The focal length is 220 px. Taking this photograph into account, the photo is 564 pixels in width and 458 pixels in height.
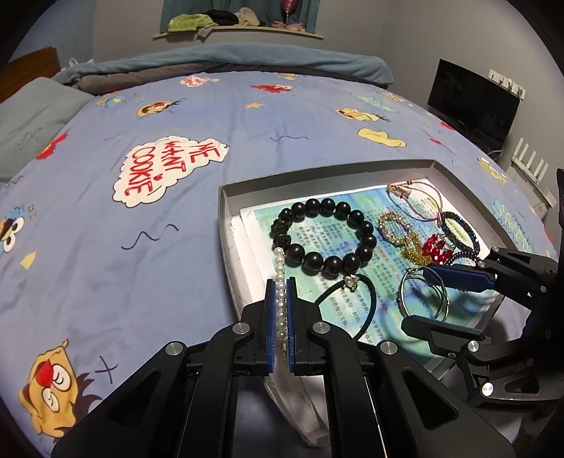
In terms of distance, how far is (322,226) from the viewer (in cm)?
19.0

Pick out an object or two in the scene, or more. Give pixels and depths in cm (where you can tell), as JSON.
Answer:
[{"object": "large silver bangle", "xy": [409, 292]}, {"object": "blue cartoon bedsheet", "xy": [141, 229], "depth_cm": 16.7}, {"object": "black hair tie", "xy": [367, 303]}, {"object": "shallow grey tray", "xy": [226, 226]}, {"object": "black bead bracelet", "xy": [324, 240]}, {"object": "white pearl strand", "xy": [279, 282]}]

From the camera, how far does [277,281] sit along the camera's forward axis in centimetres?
12.4

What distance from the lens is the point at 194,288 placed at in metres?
0.140

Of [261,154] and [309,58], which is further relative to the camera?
[309,58]

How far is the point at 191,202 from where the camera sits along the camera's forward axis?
0.195 meters

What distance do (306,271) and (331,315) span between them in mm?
39

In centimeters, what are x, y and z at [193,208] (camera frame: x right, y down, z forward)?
(-8.3, -2.3, 19.1)

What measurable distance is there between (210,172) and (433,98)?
5.960ft

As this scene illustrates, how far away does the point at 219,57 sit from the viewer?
0.699 m

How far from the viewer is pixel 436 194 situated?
0.796ft

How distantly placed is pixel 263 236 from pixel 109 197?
0.187 metres

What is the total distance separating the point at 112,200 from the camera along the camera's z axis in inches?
7.28

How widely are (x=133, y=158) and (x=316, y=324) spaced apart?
12.13 inches

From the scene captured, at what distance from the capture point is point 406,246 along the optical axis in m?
0.180

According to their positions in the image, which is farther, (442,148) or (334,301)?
(442,148)

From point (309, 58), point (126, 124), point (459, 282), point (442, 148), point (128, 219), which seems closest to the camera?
point (459, 282)

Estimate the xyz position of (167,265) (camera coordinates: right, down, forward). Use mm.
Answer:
(-88, 25, 149)
